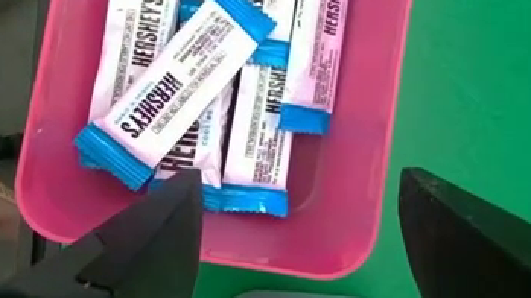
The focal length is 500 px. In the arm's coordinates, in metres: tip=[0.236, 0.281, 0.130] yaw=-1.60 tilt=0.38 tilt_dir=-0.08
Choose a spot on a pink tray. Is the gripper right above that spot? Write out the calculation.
Pink tray: pixel (384, 66)
Going straight down, the gripper lands at: (277, 153)
Error right in the image: about 0.039 m
Error up in the image: about 0.036 m
Image right, in the arm's axes = (cos(yaw), sin(yaw)) = (cos(-1.60), sin(-1.60)) = (-0.029, -1.000)
Image up, in the arm's axes = (-sin(yaw), cos(yaw)) = (1.000, -0.029)
Move = error right * image right + error up * image up = 0.039 * (-0.029, -1.000) + 0.036 * (1.000, -0.029) = (0.035, -0.040) m
Goal = tip + move = (0.236, 0.281) + (0.035, -0.040) = (0.271, 0.241) m
Distance to move = sqrt(0.035^2 + (-0.040)^2) = 0.053 m
Lined up (within 0.02 m)? 0.053 >= 0.02, so no
